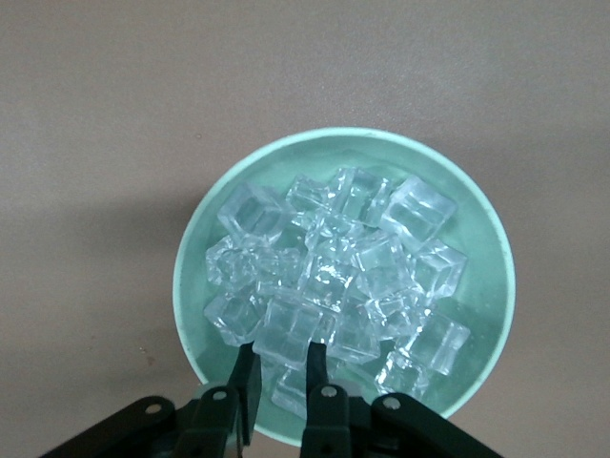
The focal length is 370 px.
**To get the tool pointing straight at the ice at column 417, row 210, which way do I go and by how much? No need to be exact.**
right by 6 centimeters, then up by 7 centimeters

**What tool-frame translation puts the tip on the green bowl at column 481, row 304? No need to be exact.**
right by 8 centimeters, then up by 3 centimeters, then back by 1 centimeter

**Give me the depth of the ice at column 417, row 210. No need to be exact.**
15 centimeters

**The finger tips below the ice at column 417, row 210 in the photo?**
yes

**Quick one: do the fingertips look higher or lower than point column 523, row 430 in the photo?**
higher

